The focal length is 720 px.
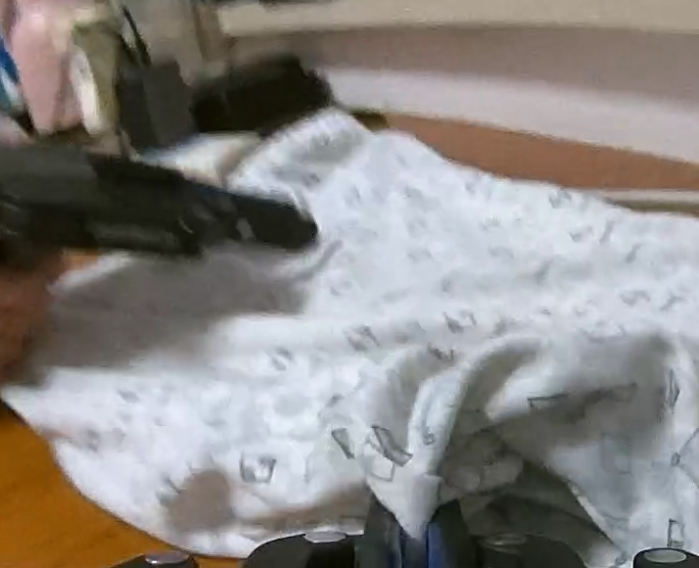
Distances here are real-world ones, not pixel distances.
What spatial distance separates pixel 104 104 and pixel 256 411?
0.682 m

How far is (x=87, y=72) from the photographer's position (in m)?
0.821

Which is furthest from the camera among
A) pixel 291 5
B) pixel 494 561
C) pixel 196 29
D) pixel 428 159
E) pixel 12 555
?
pixel 196 29

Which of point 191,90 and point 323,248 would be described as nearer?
point 323,248

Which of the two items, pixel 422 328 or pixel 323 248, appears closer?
pixel 422 328

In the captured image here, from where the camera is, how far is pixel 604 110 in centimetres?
43.0

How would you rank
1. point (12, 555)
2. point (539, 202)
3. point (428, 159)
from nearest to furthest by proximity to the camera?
point (12, 555), point (539, 202), point (428, 159)

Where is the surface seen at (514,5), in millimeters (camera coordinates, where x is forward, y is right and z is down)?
(395, 92, -161)

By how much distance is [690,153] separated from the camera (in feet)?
1.264

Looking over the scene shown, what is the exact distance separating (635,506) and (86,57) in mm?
826

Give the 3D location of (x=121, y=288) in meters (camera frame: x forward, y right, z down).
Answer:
(0.342, -0.109, 0.001)

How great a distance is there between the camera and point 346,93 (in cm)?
66.8

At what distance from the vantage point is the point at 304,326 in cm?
27.8

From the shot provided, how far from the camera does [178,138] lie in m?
0.553

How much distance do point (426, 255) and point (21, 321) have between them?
0.609ft

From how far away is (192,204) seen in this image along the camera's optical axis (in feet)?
0.982

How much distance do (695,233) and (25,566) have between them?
0.284 m

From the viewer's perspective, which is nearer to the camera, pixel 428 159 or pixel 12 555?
pixel 12 555

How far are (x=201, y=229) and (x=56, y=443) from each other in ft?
0.343

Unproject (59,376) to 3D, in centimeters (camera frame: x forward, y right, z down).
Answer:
(29.9, -12.6, 3.8)

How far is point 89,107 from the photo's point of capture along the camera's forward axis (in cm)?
83.9

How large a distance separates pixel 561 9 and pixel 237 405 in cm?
27.3

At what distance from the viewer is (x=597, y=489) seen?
0.478ft
